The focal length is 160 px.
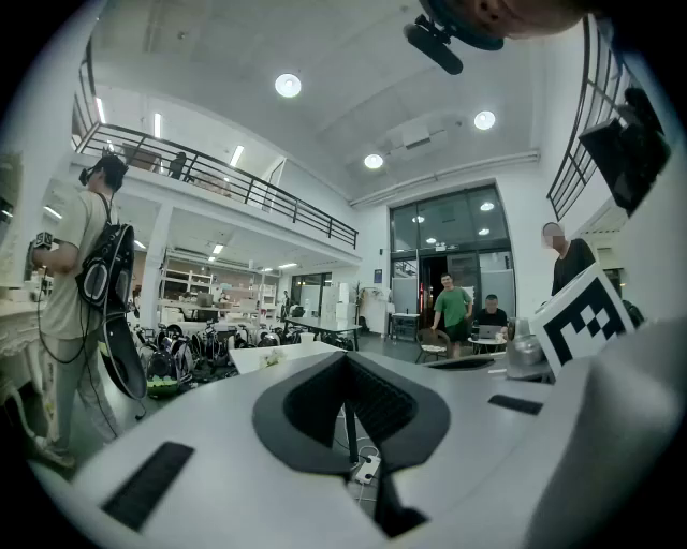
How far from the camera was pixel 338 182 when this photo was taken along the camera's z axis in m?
5.02

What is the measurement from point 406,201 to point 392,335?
422.4 cm

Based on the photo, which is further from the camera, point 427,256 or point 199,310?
point 427,256

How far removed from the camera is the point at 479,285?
333.9 cm

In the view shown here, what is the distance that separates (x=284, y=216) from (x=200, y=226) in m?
2.04

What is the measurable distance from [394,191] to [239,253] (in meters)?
5.40

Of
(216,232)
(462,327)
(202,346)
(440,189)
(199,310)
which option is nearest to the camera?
(202,346)

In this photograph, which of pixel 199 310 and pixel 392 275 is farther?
pixel 392 275

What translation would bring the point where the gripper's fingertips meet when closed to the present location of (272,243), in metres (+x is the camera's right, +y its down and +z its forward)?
(-1.827, -0.835, 3.836)

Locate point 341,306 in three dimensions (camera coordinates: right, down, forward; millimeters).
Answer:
(-28, 1014, 5060)

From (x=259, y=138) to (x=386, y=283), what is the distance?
5.32 meters

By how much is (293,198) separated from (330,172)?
175.1cm

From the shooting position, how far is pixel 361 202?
17.805ft

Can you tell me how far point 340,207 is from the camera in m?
5.40

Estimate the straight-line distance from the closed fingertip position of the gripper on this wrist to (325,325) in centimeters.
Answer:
226.3

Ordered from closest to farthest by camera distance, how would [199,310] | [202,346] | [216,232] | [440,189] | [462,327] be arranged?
[202,346] → [462,327] → [199,310] → [216,232] → [440,189]

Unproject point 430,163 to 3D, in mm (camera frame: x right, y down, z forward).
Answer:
(2552, -3216, 3818)

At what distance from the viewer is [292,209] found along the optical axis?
13.022 feet

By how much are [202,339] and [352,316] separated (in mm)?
3940

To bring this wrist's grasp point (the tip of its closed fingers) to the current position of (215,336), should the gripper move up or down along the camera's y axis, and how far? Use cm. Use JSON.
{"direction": "down", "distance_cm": 83.0}

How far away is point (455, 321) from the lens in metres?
2.25

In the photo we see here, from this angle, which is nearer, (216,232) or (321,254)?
(216,232)

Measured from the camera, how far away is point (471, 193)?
369.9 centimetres

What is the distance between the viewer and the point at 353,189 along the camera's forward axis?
5486 mm

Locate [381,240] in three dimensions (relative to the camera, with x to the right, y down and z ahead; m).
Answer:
(1.258, -1.089, 5.114)

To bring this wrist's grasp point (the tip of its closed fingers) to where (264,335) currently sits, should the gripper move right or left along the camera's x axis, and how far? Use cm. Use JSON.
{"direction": "left", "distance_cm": 145.4}

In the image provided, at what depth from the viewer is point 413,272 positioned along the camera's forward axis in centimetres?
452.4
